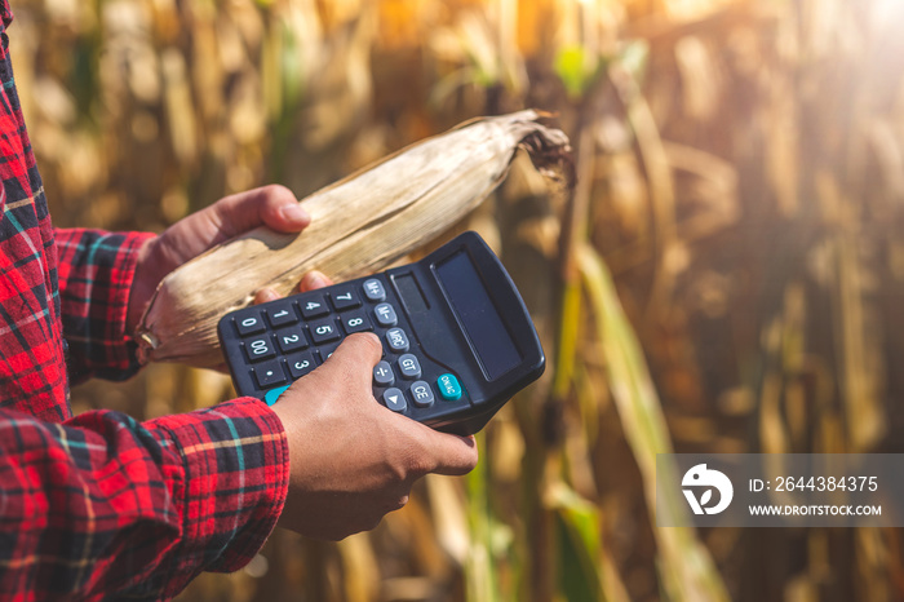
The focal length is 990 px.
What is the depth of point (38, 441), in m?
0.357
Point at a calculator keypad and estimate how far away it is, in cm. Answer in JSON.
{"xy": [323, 332], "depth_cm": 48.7}
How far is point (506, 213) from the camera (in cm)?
71.2
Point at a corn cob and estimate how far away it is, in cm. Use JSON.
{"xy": [344, 230], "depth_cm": 54.4}
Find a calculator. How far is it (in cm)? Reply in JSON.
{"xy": [417, 335], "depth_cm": 49.8}
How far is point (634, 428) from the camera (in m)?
0.702
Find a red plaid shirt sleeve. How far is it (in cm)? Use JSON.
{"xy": [97, 300], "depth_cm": 55.5}
